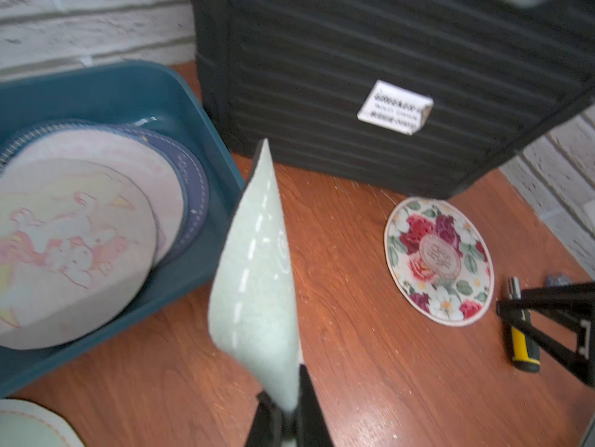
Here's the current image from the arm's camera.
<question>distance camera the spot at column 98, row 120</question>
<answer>30.7 centimeters</answer>
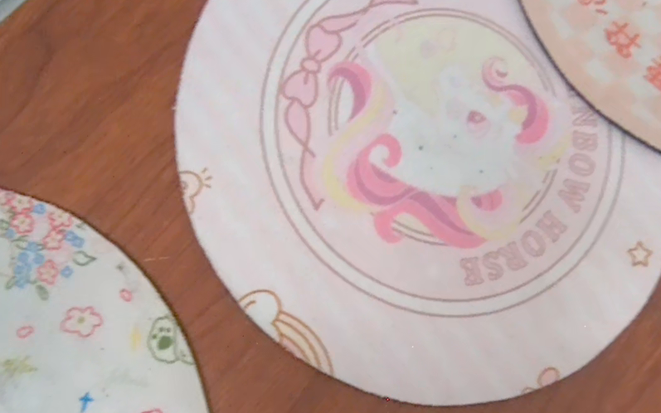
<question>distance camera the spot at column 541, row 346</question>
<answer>17.2 centimeters</answer>
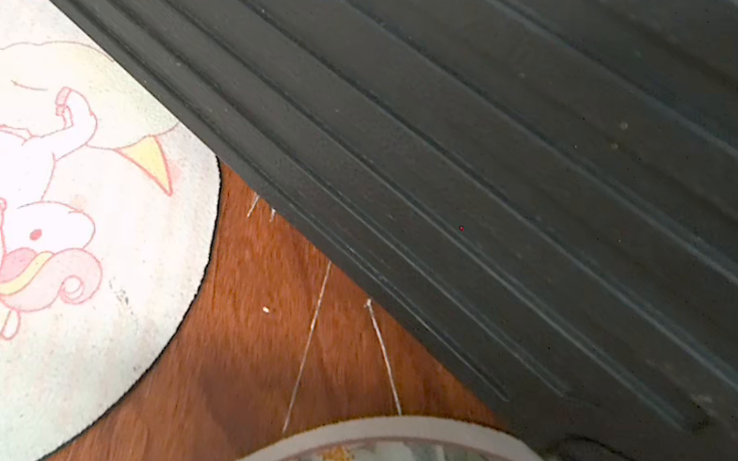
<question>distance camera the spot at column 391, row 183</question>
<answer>14.4 centimeters</answer>
